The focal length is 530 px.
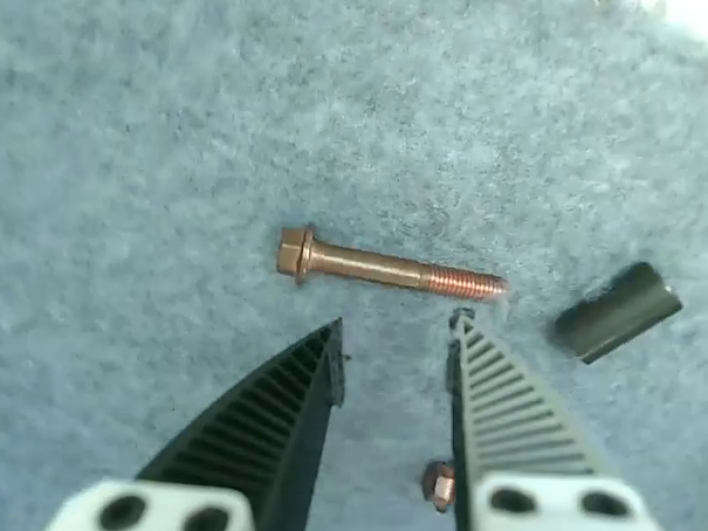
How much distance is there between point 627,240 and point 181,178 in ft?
0.465

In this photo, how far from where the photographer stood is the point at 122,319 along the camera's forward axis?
0.192 m

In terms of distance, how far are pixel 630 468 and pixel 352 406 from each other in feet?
0.367

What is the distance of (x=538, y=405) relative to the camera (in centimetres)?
9.4

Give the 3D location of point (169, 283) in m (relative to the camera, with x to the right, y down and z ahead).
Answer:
(-0.064, 0.006, 0.184)

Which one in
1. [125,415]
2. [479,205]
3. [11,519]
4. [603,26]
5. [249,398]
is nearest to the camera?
[249,398]

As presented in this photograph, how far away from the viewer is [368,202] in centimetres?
16.6

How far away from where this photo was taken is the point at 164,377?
0.202m

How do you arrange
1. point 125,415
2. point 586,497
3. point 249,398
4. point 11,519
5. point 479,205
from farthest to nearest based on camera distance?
1. point 11,519
2. point 125,415
3. point 479,205
4. point 249,398
5. point 586,497

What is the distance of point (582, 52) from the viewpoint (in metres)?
0.143

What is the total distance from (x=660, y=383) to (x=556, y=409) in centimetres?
12.3

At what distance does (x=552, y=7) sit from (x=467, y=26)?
0.89 inches

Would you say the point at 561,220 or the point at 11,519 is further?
the point at 11,519

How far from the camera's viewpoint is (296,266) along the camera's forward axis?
0.161m

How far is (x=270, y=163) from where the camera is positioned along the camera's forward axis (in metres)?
0.163

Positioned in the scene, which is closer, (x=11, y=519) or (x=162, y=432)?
(x=162, y=432)

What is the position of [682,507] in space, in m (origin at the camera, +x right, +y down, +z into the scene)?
(0.135, 0.099, 0.215)

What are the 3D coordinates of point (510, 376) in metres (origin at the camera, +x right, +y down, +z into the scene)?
(0.030, 0.021, 0.102)

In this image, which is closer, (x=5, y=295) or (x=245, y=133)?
(x=245, y=133)

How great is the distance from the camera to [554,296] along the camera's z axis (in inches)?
6.93

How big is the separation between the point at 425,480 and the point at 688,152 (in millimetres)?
151

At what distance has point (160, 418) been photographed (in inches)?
8.33

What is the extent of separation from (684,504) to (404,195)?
17.6cm
